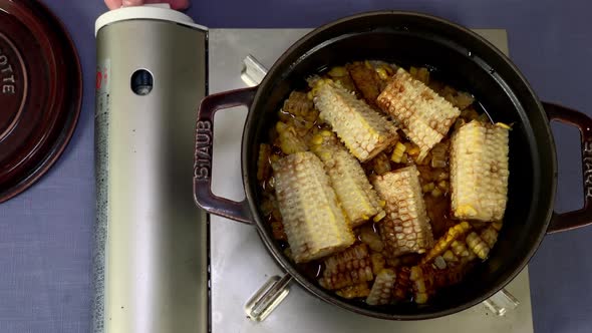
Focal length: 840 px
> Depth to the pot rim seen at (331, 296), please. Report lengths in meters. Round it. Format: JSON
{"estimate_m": 0.63}
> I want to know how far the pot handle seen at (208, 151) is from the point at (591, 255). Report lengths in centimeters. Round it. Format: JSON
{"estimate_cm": 39}
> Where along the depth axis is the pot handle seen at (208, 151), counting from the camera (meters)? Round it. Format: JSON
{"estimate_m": 0.65}
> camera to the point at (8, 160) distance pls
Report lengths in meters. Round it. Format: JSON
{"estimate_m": 0.77}
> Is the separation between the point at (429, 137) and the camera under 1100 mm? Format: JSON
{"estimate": true}
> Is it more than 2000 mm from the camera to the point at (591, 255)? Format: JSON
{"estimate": false}
